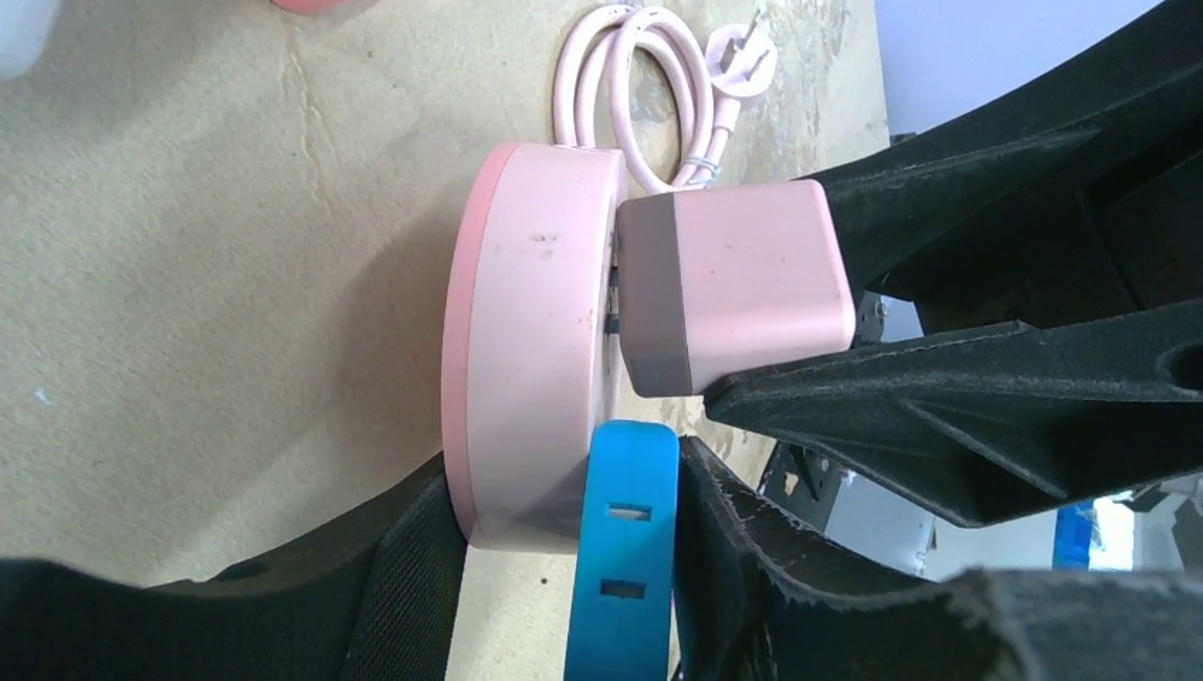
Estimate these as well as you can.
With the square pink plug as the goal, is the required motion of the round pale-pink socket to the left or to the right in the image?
Right
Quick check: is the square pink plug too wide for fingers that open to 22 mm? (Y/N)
Y
